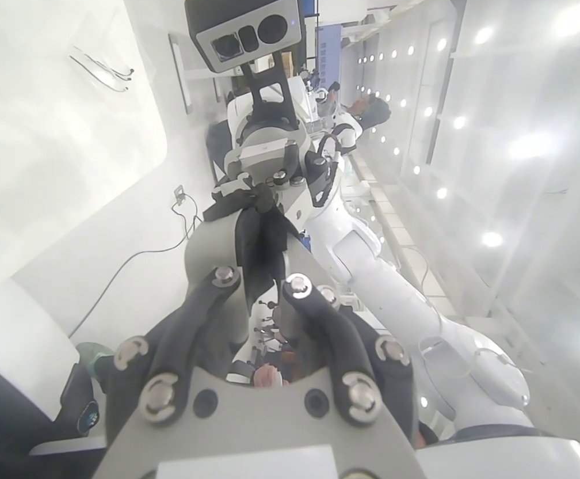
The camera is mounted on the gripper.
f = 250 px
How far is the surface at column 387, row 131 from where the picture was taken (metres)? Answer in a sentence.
The surface at column 387, row 131 lies at roughly 6.826 metres from the camera.

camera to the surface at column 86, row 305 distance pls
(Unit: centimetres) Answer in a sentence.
The range from the camera to the surface at column 86, row 305 is 104.5 centimetres.

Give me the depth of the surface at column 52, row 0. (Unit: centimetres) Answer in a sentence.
The surface at column 52, row 0 is at a depth of 25.0 centimetres.

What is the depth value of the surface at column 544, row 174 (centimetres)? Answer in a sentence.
The distance between the lens and the surface at column 544, row 174 is 370.4 centimetres.

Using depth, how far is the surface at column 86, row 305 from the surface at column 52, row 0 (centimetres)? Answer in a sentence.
distance from the surface at column 86, row 305 to the surface at column 52, row 0 is roughly 114.1 centimetres

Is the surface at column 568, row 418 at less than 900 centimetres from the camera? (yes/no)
Yes

